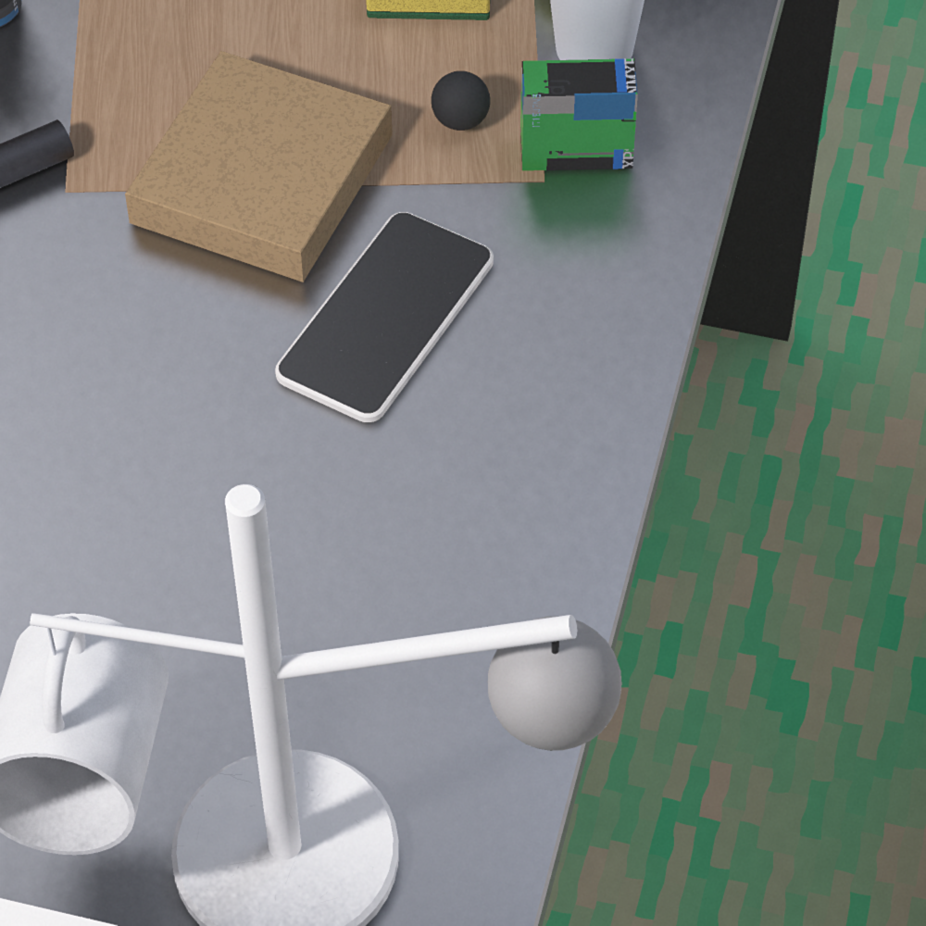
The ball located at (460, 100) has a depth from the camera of 186 centimeters.
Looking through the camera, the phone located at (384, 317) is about 179 centimeters away.
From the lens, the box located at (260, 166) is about 183 centimeters away.
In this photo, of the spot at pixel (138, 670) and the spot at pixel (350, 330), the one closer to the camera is the spot at pixel (138, 670).
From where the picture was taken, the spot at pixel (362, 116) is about 186 centimeters away.
